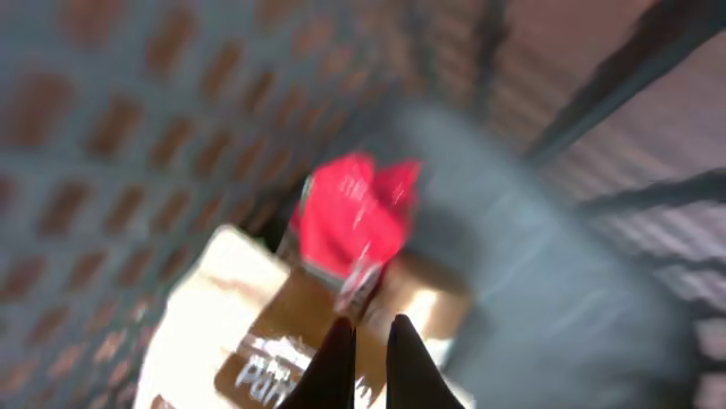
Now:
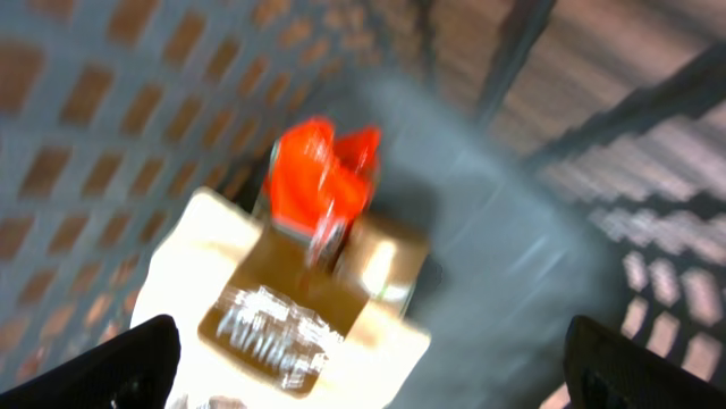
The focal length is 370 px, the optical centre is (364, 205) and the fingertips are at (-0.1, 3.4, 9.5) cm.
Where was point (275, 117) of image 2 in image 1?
[308, 148]
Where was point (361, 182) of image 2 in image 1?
[398, 222]
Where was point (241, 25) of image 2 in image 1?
[279, 54]
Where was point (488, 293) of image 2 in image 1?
[536, 349]
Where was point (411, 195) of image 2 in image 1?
[450, 236]
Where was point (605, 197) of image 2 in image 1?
[685, 255]
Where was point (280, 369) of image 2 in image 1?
out of view
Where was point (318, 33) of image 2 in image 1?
[358, 61]
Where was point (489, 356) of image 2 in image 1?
out of view
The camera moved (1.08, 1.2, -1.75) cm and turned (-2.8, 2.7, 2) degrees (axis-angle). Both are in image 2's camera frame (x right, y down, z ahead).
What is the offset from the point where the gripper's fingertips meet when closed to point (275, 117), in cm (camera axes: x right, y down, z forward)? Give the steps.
In image 1: (308, 148)
Lens distortion: small
With the camera's turn undone = (308, 148) rotated by (2.8, -2.7, -2) degrees = (287, 131)
Disparity in y = 131 − 117 = 14 px
Pixels from centre = 131 − 205 = -74 px
Depth = (focal length × move down − pixels from centre × move ahead) ÷ disparity = (370 × 1.2 − (-74) × (-1.75)) ÷ 14 = (444 − 129.5) ÷ 14 = 314.5 ÷ 14 = 22.5 cm
Right of the camera = (x − centre x) × depth ÷ focal length = (275 − 364) × 22.5 ÷ 370 = -5.4 cm
Down from the camera = (y − centre y) × depth ÷ focal length = (117 − 205) × 22.5 ÷ 370 = -5.4 cm
From the fingertips = (right, down, depth) − fingertips = (-5.4, -5.4, 22.5) − (-0.1, 3.4, 9.5) = (-5.3, -8.8, 13.0) cm
Between the fingers? no
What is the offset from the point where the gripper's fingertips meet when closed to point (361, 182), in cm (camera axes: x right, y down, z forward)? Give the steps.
In image 1: (398, 222)
Lens distortion: small
With the camera's turn undone = (398, 222) rotated by (2.8, -2.7, -2) degrees = (381, 203)
Disparity in y = 203 − 182 = 21 px
Pixels from centre = 203 − 205 = -2 px
Depth = (focal length × move down − pixels from centre × move ahead) ÷ disparity = (370 × 1.2 − (-2) × (-1.75)) ÷ 21 = (444 − 3.5) ÷ 21 = 440.5 ÷ 21 = 21.0 cm
Right of the camera = (x − centre x) × depth ÷ focal length = (361 − 364) × 21.0 ÷ 370 = -0.2 cm
Down from the camera = (y − centre y) × depth ÷ focal length = (182 − 205) × 21.0 ÷ 370 = -1.3 cm
From the fingertips = (right, down, depth) − fingertips = (-0.2, -1.3, 21.0) − (-0.1, 3.4, 9.5) = (-0.1, -4.7, 11.5) cm
Between the fingers? no
